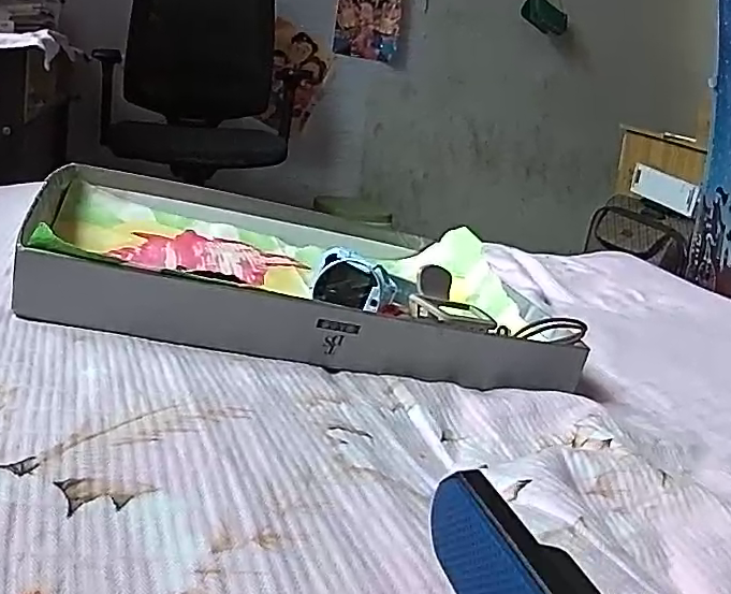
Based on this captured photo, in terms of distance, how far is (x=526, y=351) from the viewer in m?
0.384

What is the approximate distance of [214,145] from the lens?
5.503 ft

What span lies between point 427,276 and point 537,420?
0.116m

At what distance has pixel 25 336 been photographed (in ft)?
0.871

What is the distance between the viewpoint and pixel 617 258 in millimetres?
927

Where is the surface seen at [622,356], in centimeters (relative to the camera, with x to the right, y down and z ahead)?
(21.8, 4.8, 52.4)

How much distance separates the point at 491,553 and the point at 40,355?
0.733 feet

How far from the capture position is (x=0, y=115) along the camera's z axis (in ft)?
3.206

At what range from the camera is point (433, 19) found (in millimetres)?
2336

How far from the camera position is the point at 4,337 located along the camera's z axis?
0.260m

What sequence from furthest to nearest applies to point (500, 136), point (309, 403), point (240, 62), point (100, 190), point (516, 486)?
point (500, 136), point (240, 62), point (100, 190), point (309, 403), point (516, 486)

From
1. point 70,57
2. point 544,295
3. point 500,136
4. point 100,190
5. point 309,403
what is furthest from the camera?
point 500,136

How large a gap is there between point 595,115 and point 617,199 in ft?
3.266

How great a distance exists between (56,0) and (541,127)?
1.901 m

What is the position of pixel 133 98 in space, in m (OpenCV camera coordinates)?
(-0.681, -0.610, 1.856)

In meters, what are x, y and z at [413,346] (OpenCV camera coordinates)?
(0.026, 0.026, 0.356)

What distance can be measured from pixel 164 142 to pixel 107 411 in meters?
1.554

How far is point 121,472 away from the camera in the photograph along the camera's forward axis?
189 millimetres

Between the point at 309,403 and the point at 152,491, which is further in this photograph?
the point at 309,403

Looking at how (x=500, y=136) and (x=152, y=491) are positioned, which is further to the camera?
(x=500, y=136)

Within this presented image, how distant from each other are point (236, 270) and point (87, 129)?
184.3cm

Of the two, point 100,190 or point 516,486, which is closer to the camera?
point 516,486

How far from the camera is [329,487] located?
0.706 ft
